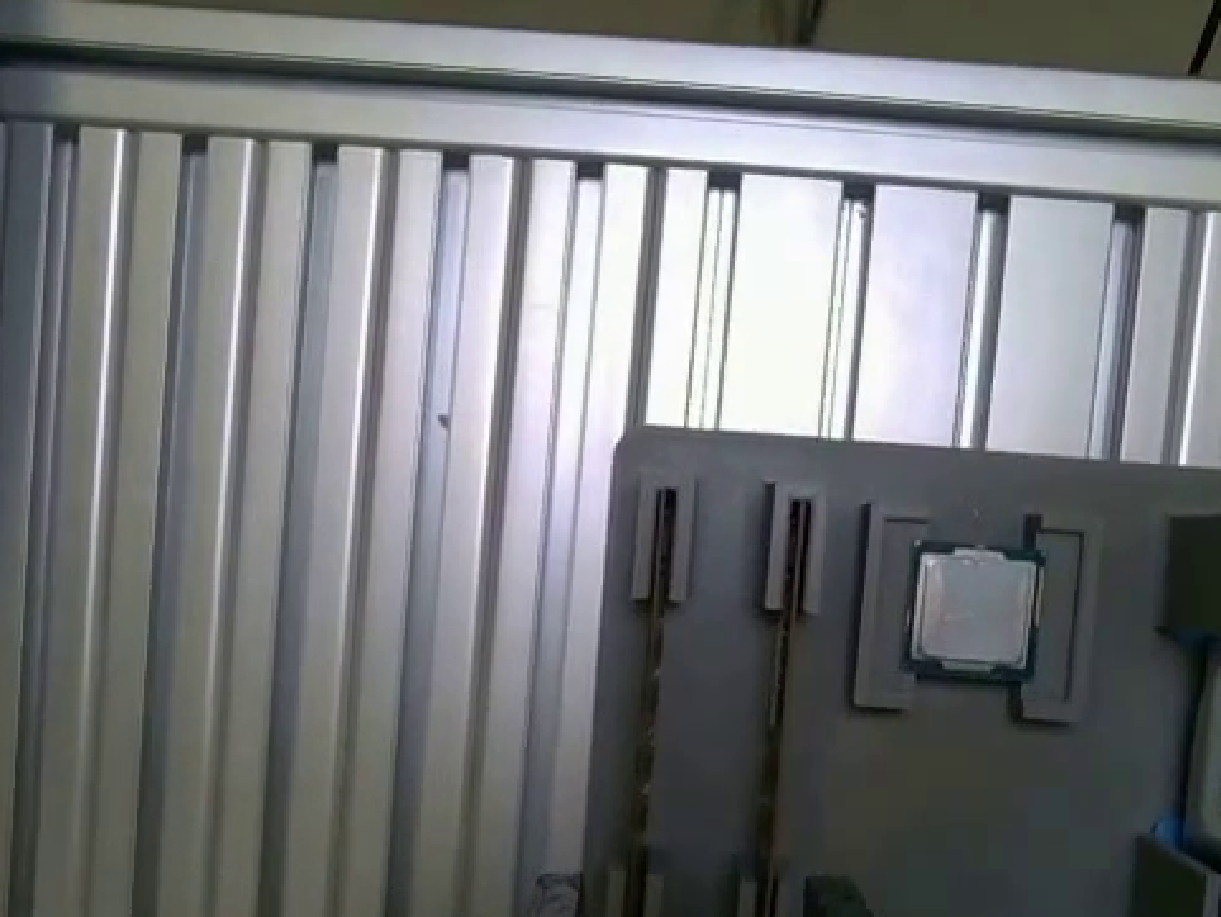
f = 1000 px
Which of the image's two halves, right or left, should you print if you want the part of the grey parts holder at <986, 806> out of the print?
left
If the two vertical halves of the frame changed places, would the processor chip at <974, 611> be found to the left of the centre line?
yes
